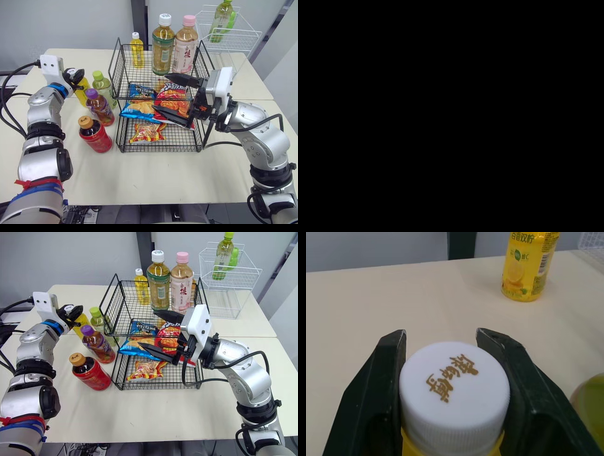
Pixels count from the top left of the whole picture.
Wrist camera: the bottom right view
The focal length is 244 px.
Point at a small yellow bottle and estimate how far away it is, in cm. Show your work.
Position in the image: (530, 242)
Edges: (509, 235), (555, 247)
Span in the image = sqrt((555 - 509)**2 + (247 - 235)**2) = 48 px
Actual span ~ 6.2 cm
Depth = focal length * actual span / span in the image = 244 * 6.2 / 48 = 31.5 cm
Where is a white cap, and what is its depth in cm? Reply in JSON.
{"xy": [455, 390], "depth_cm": 6.5}
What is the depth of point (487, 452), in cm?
6.5
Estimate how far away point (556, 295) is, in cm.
38.1
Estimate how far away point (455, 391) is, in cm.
6.5
